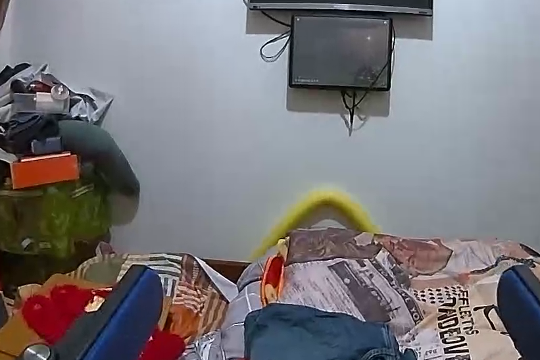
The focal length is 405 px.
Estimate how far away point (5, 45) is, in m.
1.580
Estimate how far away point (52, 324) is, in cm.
50.1
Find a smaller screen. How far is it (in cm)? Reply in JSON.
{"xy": [340, 53], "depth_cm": 155.1}
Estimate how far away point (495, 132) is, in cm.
167.1
